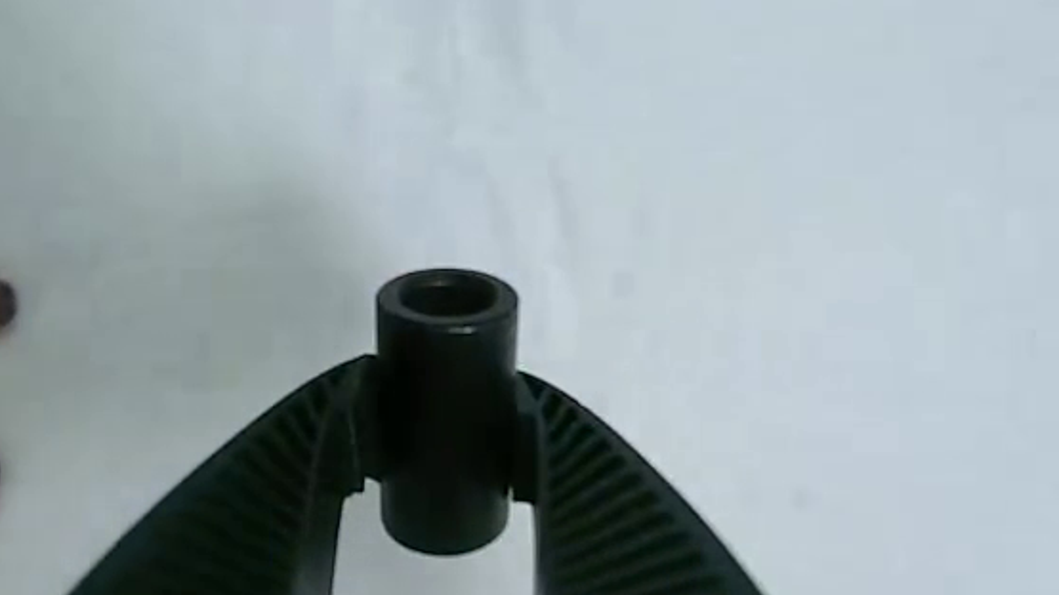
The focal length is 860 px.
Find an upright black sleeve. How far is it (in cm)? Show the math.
Location: (447, 405)
Opposite edges: (454, 269), (454, 555)
Size in pixels = 555 - 269 = 286 px
Real size: about 4.4 cm
Depth = focal length * real size / size in pixels = 860 * 4.4 / 286 = 13.2 cm
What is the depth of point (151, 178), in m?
0.163
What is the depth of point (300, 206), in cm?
16.3
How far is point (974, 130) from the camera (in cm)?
15.7
